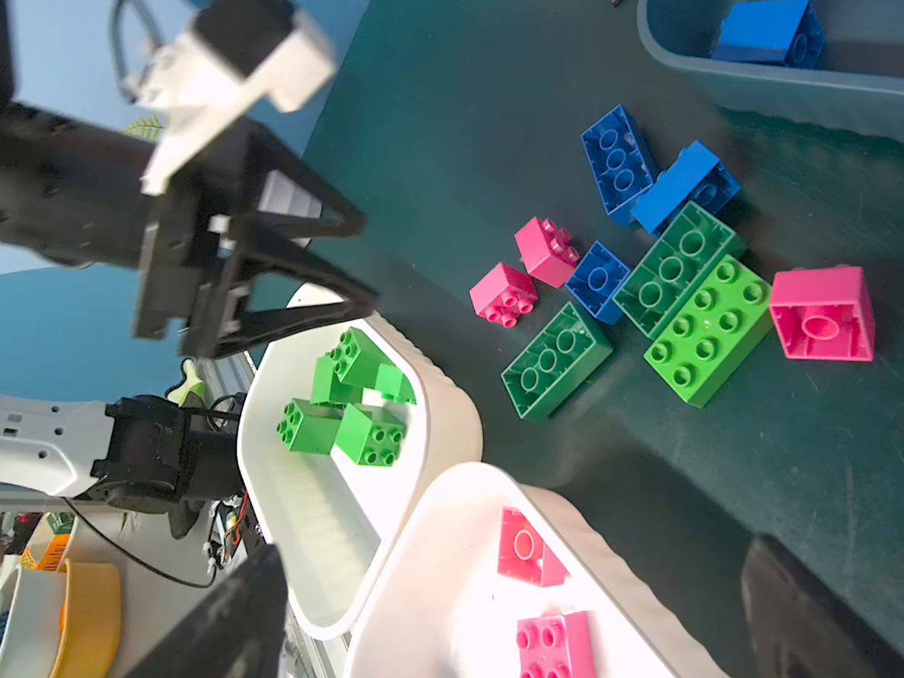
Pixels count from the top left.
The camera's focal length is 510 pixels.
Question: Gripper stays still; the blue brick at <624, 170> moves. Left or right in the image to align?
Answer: left

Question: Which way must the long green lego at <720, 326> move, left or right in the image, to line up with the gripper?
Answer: left

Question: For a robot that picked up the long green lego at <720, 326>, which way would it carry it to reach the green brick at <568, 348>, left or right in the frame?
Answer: left

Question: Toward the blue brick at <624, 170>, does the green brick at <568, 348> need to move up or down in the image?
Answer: up

